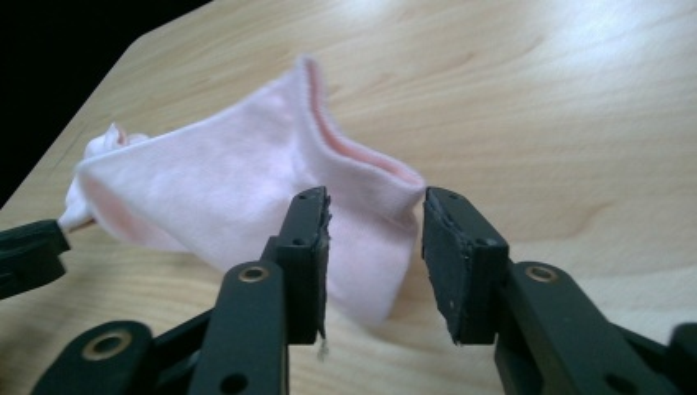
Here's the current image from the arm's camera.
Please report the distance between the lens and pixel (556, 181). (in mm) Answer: Around 134 mm.
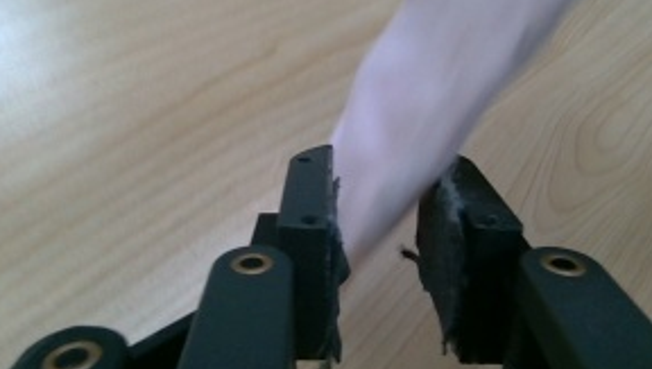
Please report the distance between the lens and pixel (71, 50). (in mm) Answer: Around 184 mm.
